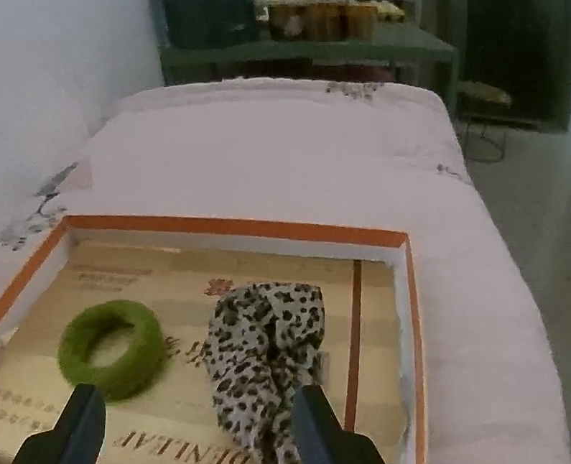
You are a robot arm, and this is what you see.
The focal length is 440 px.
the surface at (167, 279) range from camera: 0.341 m.
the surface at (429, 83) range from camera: 2.236 m.
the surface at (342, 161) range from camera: 0.513 m.
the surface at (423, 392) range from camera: 0.223 m.
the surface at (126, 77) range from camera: 0.871 m.
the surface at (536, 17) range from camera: 1.791 m.
